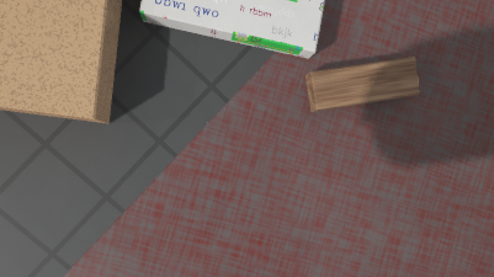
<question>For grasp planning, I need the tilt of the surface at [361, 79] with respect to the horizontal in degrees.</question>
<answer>0</answer>
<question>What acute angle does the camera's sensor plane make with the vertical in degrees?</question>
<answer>85</answer>
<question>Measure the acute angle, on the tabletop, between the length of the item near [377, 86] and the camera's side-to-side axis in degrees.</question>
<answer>10</answer>
